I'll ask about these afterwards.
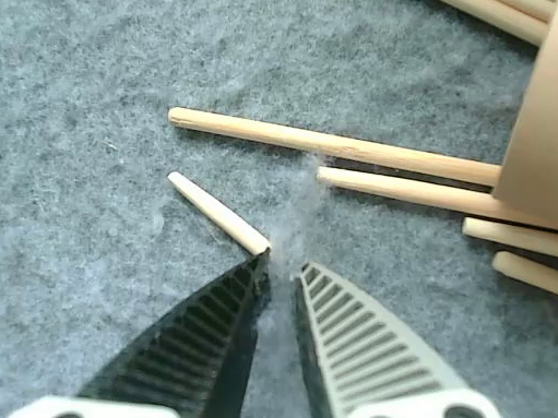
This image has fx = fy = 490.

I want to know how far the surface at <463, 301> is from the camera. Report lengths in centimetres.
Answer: Approx. 13.2 centimetres.
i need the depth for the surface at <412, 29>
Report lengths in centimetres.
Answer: Approx. 13.9 centimetres.
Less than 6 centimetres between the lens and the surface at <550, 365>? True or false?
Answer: False.
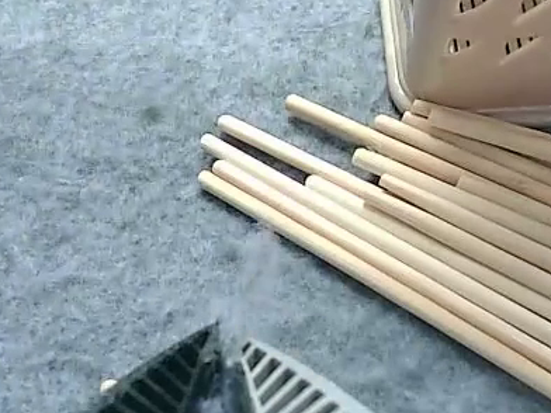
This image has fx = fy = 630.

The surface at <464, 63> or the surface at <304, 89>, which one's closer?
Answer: The surface at <464, 63>.
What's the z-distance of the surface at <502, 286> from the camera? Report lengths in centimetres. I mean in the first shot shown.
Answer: Approx. 13.0 centimetres.
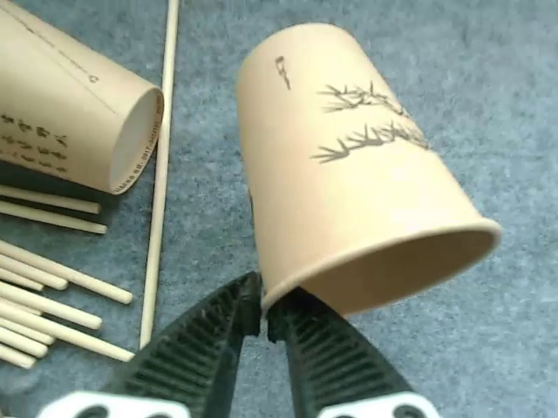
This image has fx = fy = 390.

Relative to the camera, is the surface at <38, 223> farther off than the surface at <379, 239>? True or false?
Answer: True.
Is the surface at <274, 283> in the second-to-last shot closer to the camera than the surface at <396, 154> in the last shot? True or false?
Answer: False.
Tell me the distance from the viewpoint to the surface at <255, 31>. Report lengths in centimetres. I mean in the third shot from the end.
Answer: Approx. 14.8 centimetres.
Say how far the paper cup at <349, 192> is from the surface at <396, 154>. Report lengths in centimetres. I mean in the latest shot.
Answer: Approx. 1.8 centimetres.
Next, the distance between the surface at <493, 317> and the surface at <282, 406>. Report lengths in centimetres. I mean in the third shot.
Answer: Approx. 12.2 centimetres.
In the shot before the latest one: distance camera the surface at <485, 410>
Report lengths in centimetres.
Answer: Approx. 16.4 centimetres.
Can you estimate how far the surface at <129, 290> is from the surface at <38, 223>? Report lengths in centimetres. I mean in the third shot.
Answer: Approx. 5.7 centimetres.
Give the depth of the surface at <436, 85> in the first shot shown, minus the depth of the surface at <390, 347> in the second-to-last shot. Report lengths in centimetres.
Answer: -3.7 centimetres.
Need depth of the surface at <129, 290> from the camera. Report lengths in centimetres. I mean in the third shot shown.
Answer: Approx. 19.7 centimetres.
